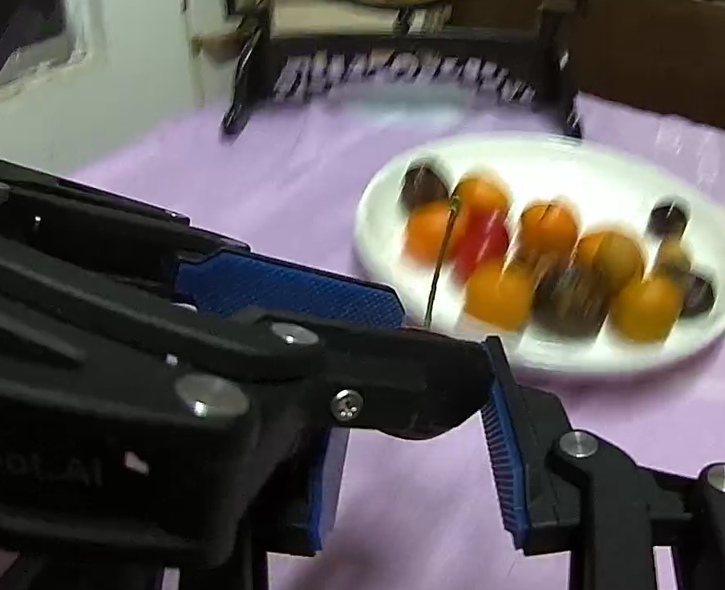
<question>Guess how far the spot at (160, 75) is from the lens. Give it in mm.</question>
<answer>Estimated at 1258 millimeters.</answer>
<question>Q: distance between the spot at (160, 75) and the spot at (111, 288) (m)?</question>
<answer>Approximately 1.469 meters.</answer>
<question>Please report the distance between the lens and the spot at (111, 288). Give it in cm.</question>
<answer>Estimated at 5.5 centimeters.</answer>
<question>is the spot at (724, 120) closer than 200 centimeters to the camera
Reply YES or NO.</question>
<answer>YES</answer>
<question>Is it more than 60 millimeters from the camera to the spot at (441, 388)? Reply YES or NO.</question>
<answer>YES</answer>
